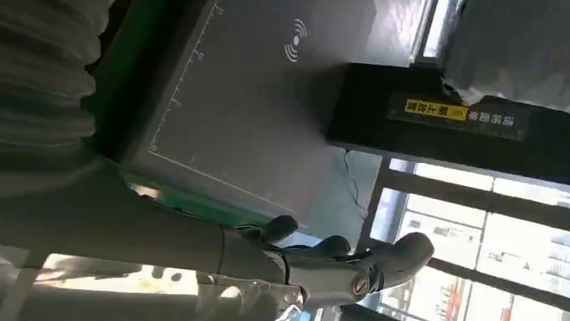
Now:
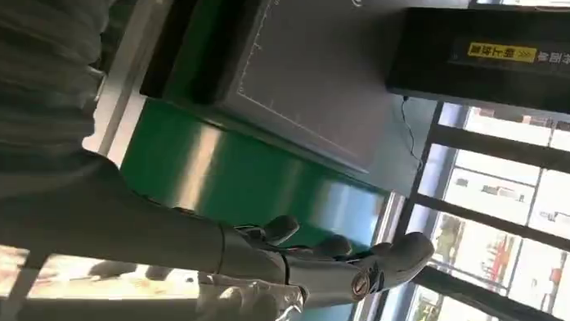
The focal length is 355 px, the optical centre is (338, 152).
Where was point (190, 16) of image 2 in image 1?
[97, 69]
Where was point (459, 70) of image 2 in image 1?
[396, 126]
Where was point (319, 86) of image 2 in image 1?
[249, 141]
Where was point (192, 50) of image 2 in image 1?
[97, 105]
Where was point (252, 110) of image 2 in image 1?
[167, 169]
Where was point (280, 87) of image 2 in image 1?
[202, 144]
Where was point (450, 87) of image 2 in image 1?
[388, 142]
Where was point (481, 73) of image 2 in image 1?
[417, 129]
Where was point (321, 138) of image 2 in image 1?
[252, 195]
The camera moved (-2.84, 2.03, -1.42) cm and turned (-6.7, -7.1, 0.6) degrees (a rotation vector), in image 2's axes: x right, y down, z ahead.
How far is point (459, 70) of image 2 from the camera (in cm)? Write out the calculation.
In image 1: (396, 126)
Lens distortion: small
Corrected for the turn = (396, 126) rotated by (6.7, 7.1, -0.6) degrees = (443, 81)
Shift in x = 443 − 459 = -16 px
Pixels from centre = 443 − 338 = 105 px
Depth = (focal length × move right − pixels from centre × move ahead) ÷ shift = (355 × (-2.84) − 105 × (-1.42)) ÷ (-16) = (-1008.2 − (-149.1)) ÷ (-16) = -859.1 ÷ (-16) = 53.7 cm
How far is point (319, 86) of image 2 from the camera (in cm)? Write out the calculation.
In image 1: (249, 141)
Lens distortion: small
Corrected for the turn = (249, 141) rotated by (6.7, 7.1, -0.6) degrees = (294, 100)
Shift in x = 294 − 319 = -25 px
Pixels from centre = 294 − 338 = -44 px
Depth = (focal length × move right − pixels from centre × move ahead) ÷ shift = (355 × (-2.84) − (-44) × (-1.42)) ÷ (-25) = (-1008.2 − 62.48) ÷ (-25) = -1070.68 ÷ (-25) = 42.8 cm
